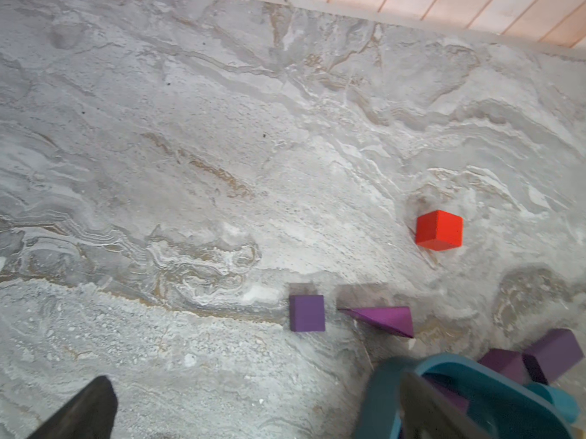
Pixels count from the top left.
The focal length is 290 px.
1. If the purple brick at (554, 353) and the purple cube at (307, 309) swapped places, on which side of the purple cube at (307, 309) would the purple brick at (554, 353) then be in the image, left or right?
Left
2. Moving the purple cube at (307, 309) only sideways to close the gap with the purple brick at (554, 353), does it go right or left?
Right
